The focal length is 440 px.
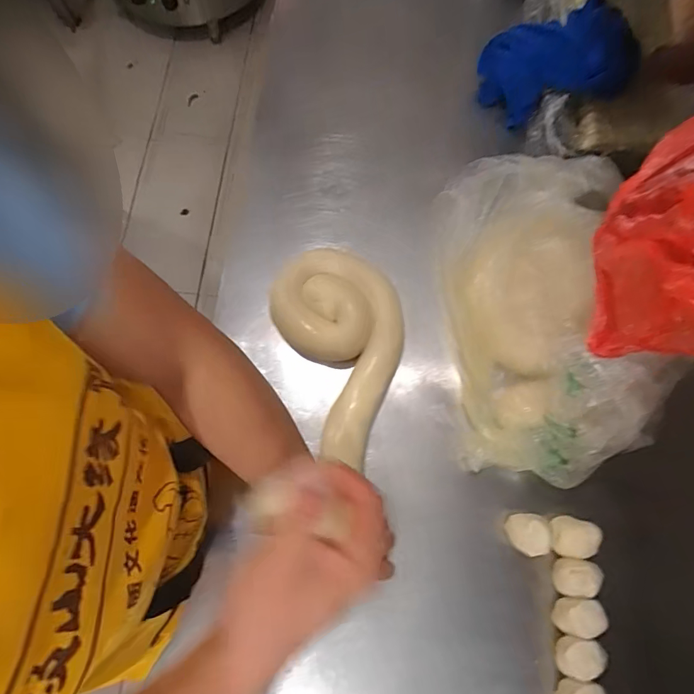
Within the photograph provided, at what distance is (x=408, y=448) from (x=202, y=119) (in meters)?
1.39

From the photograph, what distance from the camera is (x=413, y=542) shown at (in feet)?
1.87

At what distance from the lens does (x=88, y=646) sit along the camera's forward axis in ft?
0.81

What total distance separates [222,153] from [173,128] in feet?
0.63

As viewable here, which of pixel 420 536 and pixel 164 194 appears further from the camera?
pixel 164 194

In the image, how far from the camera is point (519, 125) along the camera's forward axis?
0.69 metres

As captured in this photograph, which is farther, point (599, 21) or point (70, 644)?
point (599, 21)

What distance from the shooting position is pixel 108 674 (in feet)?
1.23

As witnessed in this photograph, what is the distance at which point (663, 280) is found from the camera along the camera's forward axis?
0.30 meters

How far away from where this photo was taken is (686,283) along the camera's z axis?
0.29 meters

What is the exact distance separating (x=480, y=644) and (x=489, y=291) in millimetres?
435

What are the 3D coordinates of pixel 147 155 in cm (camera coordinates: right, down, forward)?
(-67.6, -64.8, 148.1)

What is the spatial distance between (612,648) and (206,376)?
27.07 inches

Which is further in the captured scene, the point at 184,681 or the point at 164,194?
the point at 164,194

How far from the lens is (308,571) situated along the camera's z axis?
0.25 m

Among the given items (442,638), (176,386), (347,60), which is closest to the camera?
(176,386)

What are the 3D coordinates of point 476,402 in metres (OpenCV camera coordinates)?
(0.168, 0.071, 0.567)

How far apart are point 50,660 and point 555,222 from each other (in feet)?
2.02

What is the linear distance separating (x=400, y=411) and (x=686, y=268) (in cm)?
36.5

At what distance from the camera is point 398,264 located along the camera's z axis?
2.087ft

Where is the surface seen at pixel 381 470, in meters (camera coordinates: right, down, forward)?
(0.047, 0.168, 0.593)

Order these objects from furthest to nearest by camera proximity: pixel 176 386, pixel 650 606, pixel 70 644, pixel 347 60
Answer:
pixel 347 60
pixel 650 606
pixel 176 386
pixel 70 644

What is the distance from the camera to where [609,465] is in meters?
0.57
